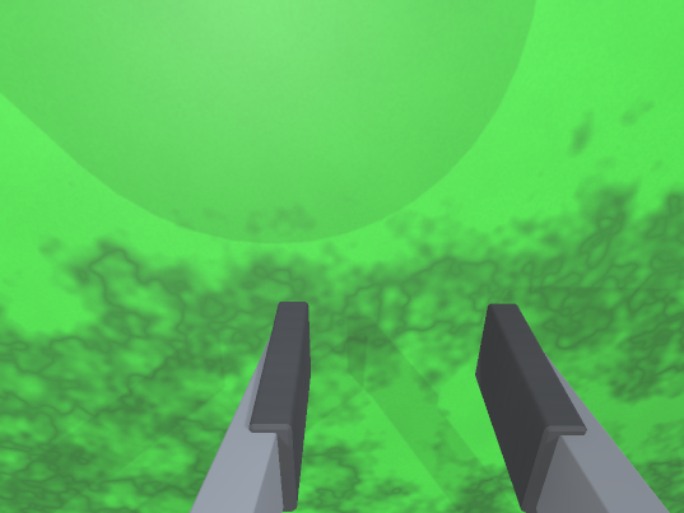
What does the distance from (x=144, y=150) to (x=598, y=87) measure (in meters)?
0.091

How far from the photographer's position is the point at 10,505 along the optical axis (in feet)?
0.478

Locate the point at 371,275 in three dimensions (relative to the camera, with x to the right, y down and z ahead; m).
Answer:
(0.007, 0.005, 0.110)

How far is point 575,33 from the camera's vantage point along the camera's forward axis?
0.085 meters

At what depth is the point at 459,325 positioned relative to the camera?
0.119m

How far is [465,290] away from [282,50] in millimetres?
69

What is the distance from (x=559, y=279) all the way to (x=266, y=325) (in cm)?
7.4

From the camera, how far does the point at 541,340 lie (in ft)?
0.407

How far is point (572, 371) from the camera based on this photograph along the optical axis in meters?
0.131

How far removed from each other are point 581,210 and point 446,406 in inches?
2.65

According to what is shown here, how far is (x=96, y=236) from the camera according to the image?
0.330ft

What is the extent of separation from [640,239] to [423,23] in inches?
2.91

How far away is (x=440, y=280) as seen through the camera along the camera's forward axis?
0.367 ft

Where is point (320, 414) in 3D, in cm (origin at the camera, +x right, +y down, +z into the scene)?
(-0.6, 4.6, 13.3)

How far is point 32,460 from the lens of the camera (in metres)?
0.136

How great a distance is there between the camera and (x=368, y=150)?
3.70 inches

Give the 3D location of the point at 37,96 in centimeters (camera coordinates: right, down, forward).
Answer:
(-5.6, -3.0, 8.5)

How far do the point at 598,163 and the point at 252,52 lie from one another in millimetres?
76
